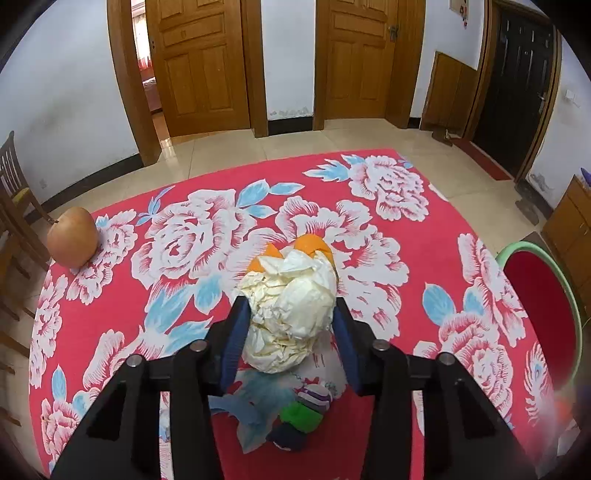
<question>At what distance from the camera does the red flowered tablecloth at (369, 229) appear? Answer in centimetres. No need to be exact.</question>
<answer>21 centimetres from the camera.</answer>
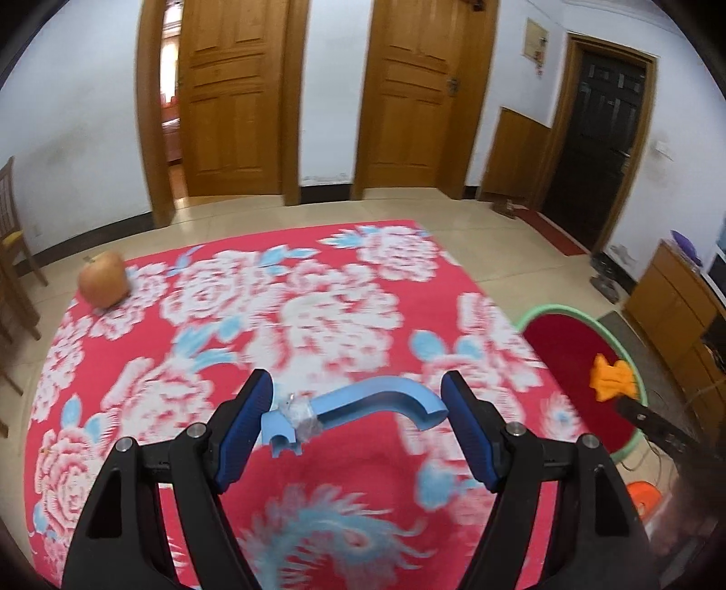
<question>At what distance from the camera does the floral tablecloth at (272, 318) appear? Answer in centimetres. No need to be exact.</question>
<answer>26 centimetres from the camera.</answer>
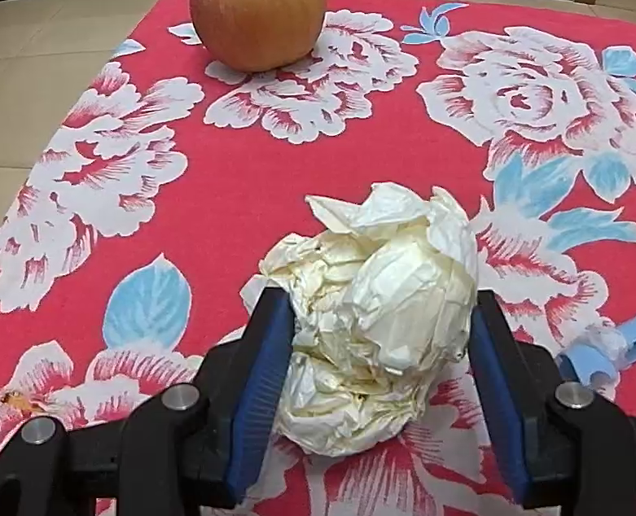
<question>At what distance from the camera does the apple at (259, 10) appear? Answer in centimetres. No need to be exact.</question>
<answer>21 centimetres from the camera.</answer>
